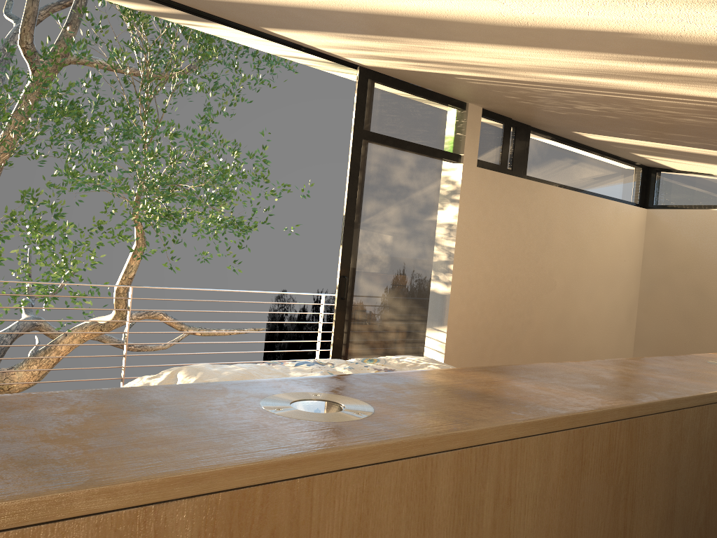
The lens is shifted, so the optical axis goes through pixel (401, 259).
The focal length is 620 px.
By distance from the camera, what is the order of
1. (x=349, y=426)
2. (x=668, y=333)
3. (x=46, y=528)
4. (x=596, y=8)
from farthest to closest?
(x=668, y=333) → (x=596, y=8) → (x=349, y=426) → (x=46, y=528)

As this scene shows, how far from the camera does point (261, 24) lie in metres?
3.63

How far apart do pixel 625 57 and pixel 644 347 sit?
481 centimetres

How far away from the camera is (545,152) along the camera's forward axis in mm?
5861

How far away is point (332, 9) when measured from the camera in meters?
2.97

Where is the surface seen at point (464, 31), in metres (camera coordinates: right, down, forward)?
(0.29, -1.06, 2.87)

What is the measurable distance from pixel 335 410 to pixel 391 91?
13.1m

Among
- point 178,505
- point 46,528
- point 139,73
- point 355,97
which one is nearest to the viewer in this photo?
point 46,528

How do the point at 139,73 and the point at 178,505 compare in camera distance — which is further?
the point at 139,73

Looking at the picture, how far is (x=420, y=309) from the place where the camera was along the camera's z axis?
16.0ft

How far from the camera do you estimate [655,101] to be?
11.6 ft

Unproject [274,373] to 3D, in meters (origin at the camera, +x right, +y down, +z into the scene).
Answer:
(-0.59, 0.52, 2.85)

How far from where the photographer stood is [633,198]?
22.7 feet

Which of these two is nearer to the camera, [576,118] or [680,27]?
[680,27]

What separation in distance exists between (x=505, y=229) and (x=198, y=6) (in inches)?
120

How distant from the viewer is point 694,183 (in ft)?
21.8

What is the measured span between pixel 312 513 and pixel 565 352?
583 centimetres

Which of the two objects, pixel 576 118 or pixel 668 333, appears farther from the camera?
pixel 668 333

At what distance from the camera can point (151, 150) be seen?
23.2ft

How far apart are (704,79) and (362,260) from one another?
97.8 inches

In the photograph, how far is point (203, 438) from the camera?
60cm

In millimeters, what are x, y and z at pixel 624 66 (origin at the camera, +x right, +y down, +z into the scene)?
(1052, -911, 2915)

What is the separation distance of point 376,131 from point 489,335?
205cm
